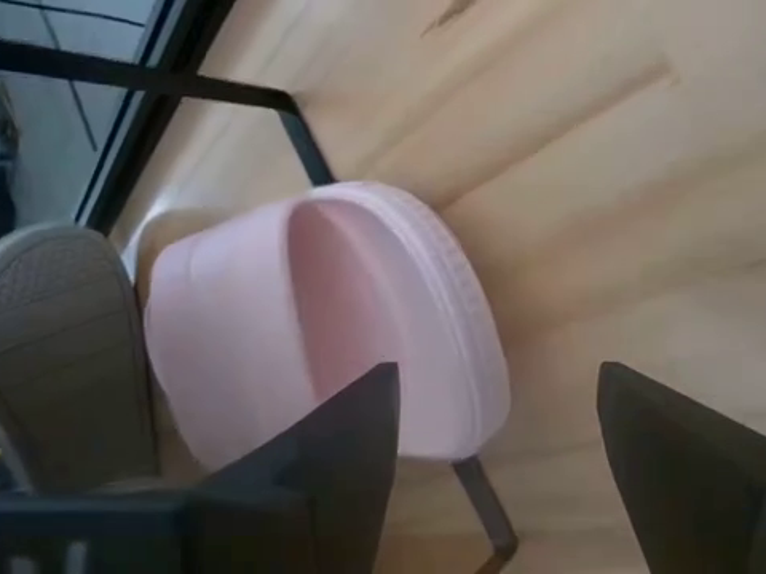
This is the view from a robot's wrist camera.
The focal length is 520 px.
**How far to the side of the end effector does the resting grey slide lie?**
10.3 inches left

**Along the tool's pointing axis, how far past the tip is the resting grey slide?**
roughly 7.5 inches

